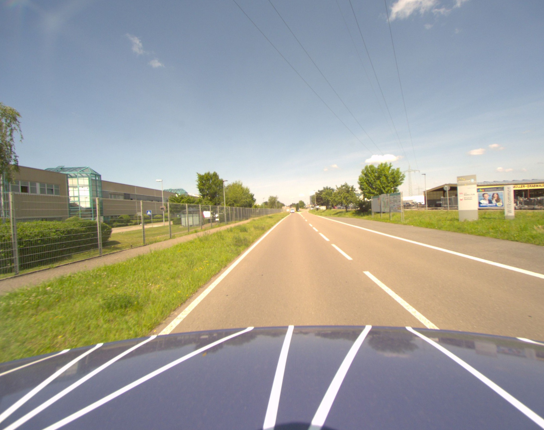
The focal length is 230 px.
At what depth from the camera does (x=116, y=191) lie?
56.3m

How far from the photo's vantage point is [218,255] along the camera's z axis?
8063 millimetres

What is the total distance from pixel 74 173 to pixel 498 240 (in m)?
62.1

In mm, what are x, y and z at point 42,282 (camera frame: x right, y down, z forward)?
(-5574, 1648, 6147)

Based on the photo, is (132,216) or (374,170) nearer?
(132,216)

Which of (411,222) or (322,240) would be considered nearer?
(322,240)

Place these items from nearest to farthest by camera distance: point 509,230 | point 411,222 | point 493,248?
point 493,248 → point 509,230 → point 411,222

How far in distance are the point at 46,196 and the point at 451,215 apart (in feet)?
182

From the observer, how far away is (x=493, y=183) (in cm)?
3820

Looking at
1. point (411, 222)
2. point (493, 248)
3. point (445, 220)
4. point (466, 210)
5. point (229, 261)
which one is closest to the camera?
point (229, 261)

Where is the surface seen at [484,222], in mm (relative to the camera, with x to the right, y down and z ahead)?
(13137, 438, 13019)

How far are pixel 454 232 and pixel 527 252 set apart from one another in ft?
18.3

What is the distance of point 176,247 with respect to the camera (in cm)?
975

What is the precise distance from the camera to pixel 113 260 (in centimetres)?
874

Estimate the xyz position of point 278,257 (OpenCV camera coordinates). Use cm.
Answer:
(25, 147, 802)

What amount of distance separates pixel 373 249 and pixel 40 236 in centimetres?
1229

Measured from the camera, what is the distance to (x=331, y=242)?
429 inches

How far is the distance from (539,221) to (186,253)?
17461mm

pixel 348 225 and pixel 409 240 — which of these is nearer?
pixel 409 240

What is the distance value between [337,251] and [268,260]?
279 centimetres

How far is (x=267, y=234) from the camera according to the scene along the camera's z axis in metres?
15.1

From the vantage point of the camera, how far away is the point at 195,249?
9.55m

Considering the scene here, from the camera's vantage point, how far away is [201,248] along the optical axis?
9.73 metres
